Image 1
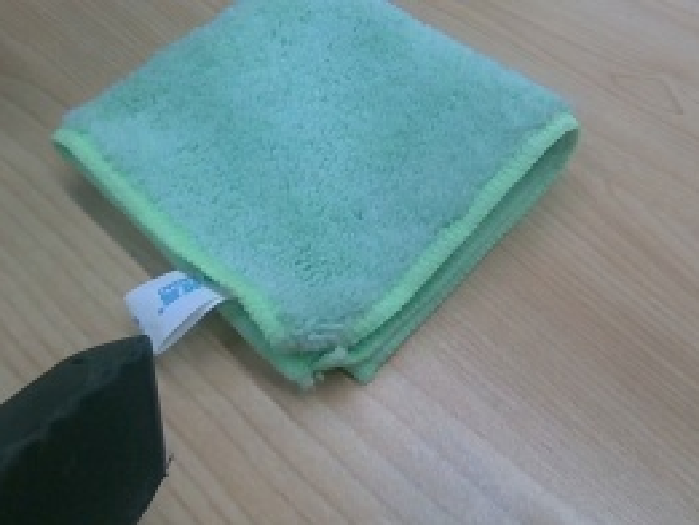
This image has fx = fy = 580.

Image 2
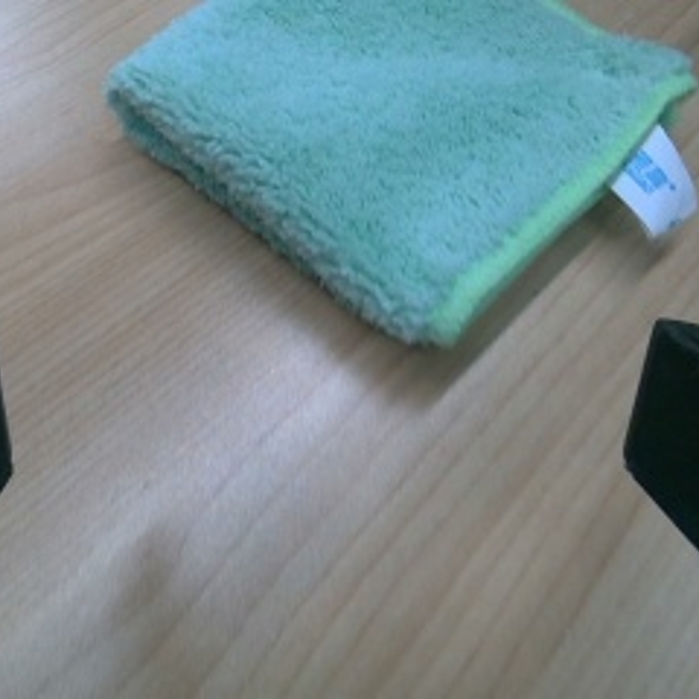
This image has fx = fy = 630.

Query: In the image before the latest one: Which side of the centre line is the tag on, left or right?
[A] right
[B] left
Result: B
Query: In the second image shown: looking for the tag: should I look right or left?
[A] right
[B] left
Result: A
